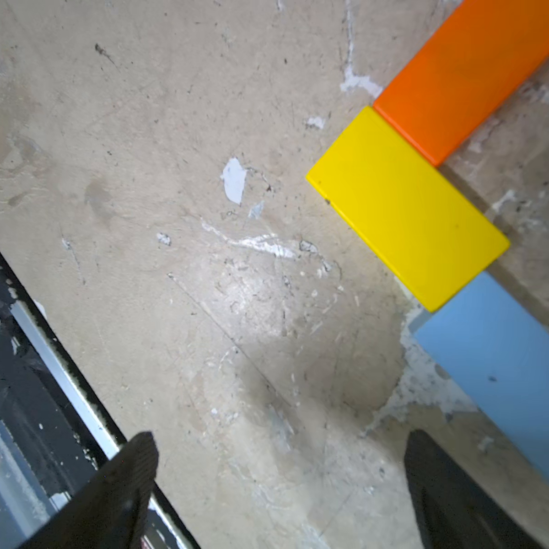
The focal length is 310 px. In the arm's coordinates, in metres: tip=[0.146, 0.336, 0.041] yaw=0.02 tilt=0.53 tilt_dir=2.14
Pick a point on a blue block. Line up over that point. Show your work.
Blue block: pixel (530, 385)
Where the gripper would land: (303, 403)
Gap right in the image ≈ 0.071 m
Gap up in the image ≈ 0.021 m
Image right, in the arm's axes = (cos(yaw), sin(yaw)) = (cos(0.02), sin(0.02)) = (1.000, 0.020)
Image up, in the arm's axes = (-sin(yaw), cos(yaw)) = (-0.020, 1.000)
Move = gap right × image right + gap up × image up = 0.071 × (1.000, 0.020) + 0.021 × (-0.020, 1.000) = (0.071, 0.022) m
Goal = tip + move = (0.146, 0.336) + (0.071, 0.022) = (0.217, 0.358) m
Distance to move = √(0.071² + 0.022²) = 0.074 m
Lined up to begin with (within 0.02 m)? 0.074 ≥ 0.02, so no
